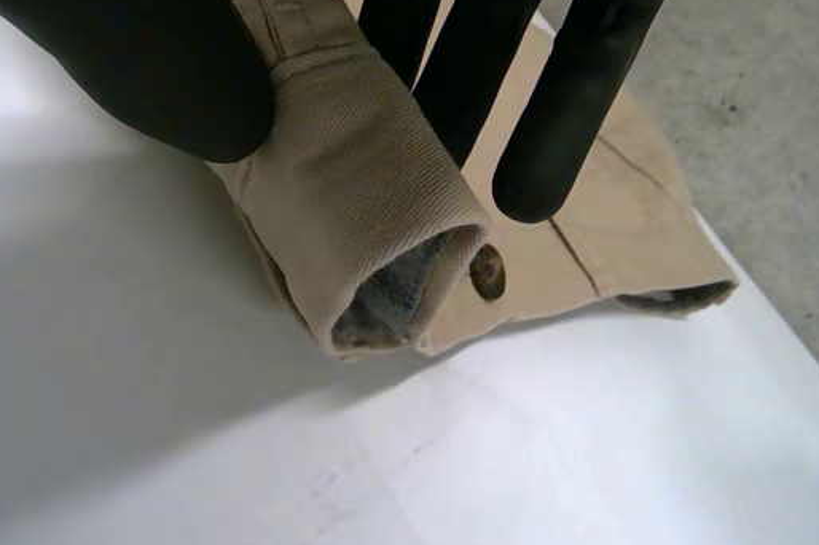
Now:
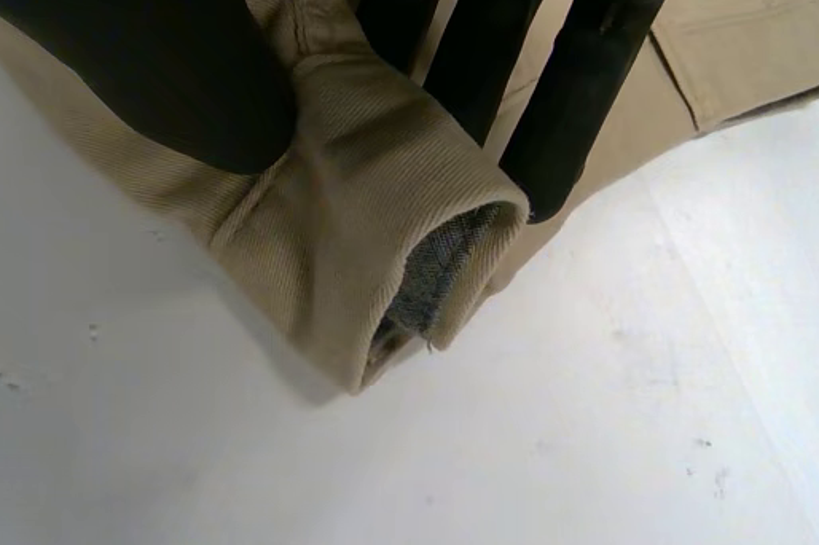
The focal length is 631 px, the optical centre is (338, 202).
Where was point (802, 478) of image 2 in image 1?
out of view
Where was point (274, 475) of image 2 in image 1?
out of view
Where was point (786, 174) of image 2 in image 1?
[600, 443]
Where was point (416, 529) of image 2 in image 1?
out of view
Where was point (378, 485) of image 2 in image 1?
out of view
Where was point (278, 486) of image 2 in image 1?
out of view
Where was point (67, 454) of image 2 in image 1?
out of view
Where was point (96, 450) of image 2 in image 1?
out of view
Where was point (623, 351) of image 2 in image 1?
out of view
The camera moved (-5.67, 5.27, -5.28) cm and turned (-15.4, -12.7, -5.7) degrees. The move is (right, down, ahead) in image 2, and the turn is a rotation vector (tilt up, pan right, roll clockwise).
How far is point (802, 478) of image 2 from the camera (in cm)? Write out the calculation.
Match in image 1: out of view, so can't triangulate
Depth by eye ≈ 21.1 cm
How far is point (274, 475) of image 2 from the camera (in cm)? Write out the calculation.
Match in image 1: out of view, so can't triangulate
Depth by eye ≈ 12.2 cm
